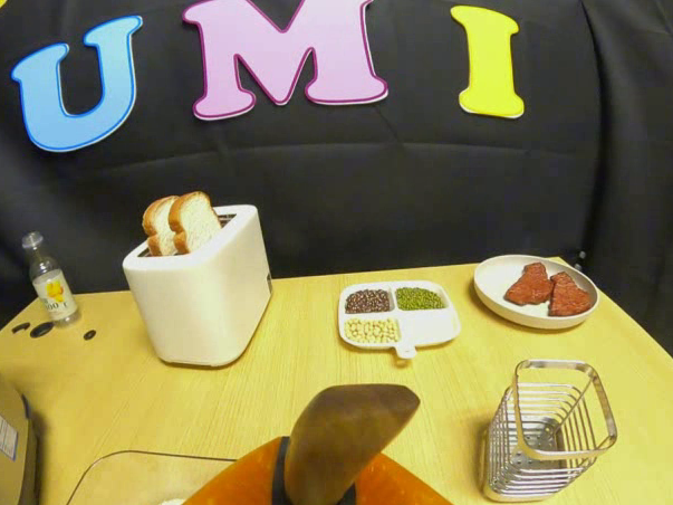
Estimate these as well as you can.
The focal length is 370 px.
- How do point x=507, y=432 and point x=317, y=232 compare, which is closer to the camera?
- point x=507, y=432
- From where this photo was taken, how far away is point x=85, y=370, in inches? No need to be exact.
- 15 in
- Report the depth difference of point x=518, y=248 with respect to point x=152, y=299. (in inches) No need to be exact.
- 16 in
